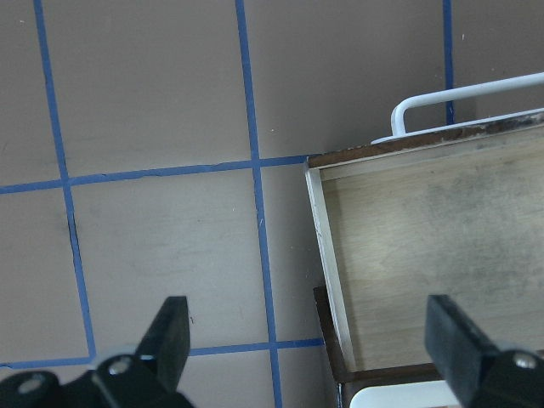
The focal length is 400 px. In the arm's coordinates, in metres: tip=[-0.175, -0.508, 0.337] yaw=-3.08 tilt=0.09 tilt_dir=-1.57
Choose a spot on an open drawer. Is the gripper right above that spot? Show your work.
Open drawer: at (425, 256)
Where the gripper would land: (292, 201)
Offset right in the image ≈ 0.123 m
Offset up in the image ≈ -0.039 m
Image right, in the arm's axes = (cos(yaw), sin(yaw)) = (cos(-3.08), sin(-3.08)) = (-0.998, -0.062)
Image up, in the arm's axes = (-sin(yaw), cos(yaw)) = (0.062, -0.998)
Move = offset right * image right + offset up * image up = 0.123 * (-0.998, -0.062) + (-0.039) * (0.062, -0.998) = (-0.125, 0.031) m
Goal = tip + move = (-0.175, -0.508) + (-0.125, 0.031) = (-0.300, -0.477) m
Length of the move = sqrt((-0.125)^2 + 0.031^2) = 0.129 m
Lined up (within 0.02 m)? 0.129 >= 0.02, so no
